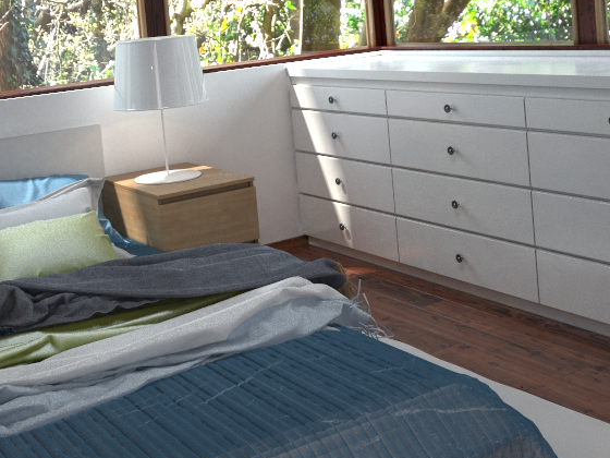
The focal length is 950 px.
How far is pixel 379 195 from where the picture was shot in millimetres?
4184

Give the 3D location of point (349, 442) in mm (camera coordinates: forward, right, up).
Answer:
(2131, 91, -439)

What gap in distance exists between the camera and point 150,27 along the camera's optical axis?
431 cm

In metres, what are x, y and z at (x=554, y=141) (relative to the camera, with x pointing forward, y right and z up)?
(3.29, 0.85, 0.30)

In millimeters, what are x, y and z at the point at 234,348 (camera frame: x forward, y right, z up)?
(2562, -184, -302)

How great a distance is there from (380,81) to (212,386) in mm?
1996

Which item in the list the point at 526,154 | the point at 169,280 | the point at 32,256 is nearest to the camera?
the point at 169,280

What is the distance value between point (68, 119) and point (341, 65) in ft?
4.22

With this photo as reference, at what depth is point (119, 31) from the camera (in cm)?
423

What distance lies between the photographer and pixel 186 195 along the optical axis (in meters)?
3.72

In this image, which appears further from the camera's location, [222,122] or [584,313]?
[222,122]

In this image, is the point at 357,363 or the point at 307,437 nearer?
the point at 307,437

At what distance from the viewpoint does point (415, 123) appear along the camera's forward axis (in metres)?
3.88

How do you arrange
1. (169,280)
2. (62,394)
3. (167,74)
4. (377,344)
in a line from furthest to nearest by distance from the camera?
1. (167,74)
2. (169,280)
3. (377,344)
4. (62,394)

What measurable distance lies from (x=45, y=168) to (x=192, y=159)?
71 centimetres

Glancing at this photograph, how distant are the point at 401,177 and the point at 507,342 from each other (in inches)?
36.7

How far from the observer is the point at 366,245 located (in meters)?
4.34

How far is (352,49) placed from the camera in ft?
16.1

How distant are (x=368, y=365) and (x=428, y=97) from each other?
1.61 m

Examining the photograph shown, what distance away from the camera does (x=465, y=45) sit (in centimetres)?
448

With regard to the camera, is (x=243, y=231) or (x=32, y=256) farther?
(x=243, y=231)

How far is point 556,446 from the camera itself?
2.60m

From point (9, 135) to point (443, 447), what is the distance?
245cm
